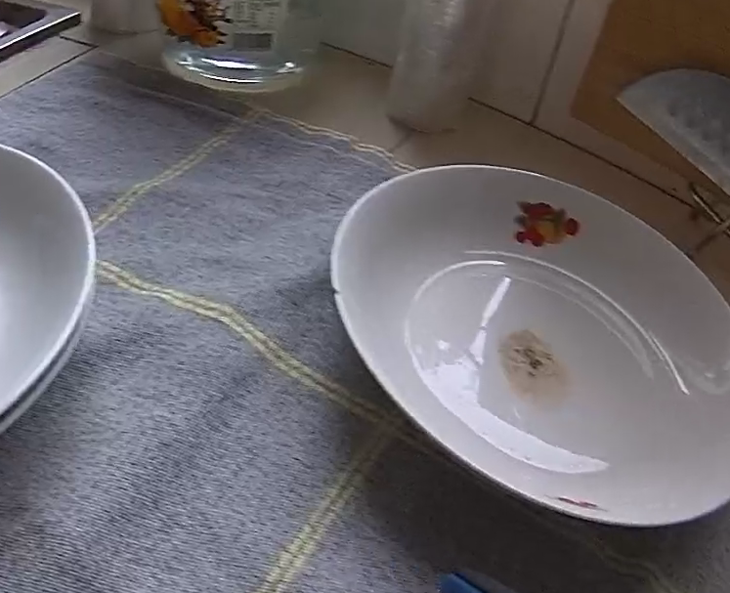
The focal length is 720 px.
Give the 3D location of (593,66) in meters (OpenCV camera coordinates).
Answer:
(0.114, -0.112, 0.331)

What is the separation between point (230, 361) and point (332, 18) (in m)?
0.304

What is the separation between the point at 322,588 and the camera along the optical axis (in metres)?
0.197

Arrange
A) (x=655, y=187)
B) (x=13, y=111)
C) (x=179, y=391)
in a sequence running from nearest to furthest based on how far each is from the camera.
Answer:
1. (x=179, y=391)
2. (x=13, y=111)
3. (x=655, y=187)

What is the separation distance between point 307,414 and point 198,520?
55mm

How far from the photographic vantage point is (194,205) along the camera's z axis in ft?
1.021

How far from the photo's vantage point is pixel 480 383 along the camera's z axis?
26.3cm

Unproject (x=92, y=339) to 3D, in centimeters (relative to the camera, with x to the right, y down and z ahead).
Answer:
(-9.4, 1.4, 23.9)

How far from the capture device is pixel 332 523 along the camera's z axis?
0.703 ft

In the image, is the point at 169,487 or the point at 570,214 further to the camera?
the point at 570,214

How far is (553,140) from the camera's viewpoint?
0.443 m

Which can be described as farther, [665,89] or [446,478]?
[665,89]

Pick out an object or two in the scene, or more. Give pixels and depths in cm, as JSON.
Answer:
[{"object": "grey cloth", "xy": [232, 509], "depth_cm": 21.0}]

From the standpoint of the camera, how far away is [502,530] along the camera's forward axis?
22.6 cm

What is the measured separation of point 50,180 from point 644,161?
34.4cm

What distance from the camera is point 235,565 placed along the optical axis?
0.197 metres

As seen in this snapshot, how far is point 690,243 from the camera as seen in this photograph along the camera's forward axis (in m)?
0.392

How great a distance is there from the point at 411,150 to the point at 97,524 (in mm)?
268
